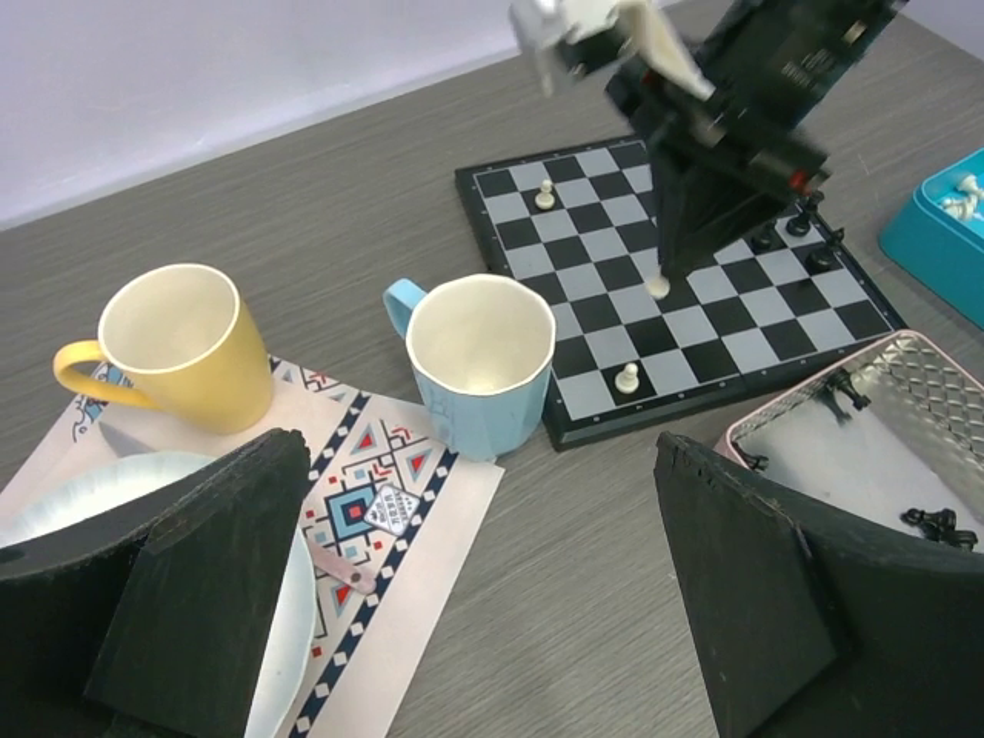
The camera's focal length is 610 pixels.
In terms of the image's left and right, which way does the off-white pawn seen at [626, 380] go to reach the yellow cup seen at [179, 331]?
left
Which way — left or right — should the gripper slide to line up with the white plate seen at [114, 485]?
left
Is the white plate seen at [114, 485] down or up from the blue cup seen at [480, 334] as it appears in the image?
down
